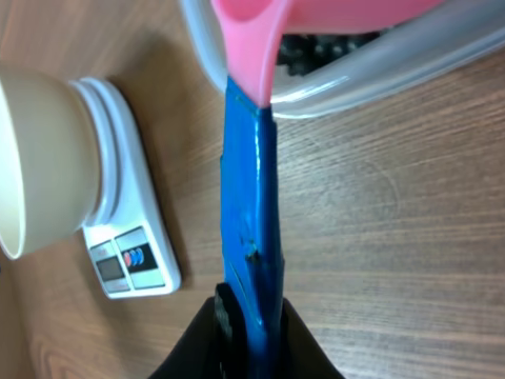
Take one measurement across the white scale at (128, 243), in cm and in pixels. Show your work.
True size ≈ 20.2 cm
Edges: (81, 80), (143, 294)
Size in the image = sqrt((143 - 81)^2 + (294 - 80)^2) = 223 px
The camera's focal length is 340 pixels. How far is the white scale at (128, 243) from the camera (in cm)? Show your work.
Distance from the camera = focal length * true size / size in the image = 340 * 20.2 / 223 = 30.8 cm
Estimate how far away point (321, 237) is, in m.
0.189
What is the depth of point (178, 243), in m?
0.292
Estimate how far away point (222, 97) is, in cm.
22.8
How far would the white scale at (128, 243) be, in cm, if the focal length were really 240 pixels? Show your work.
Distance from the camera = focal length * true size / size in the image = 240 * 20.2 / 223 = 21.7 cm
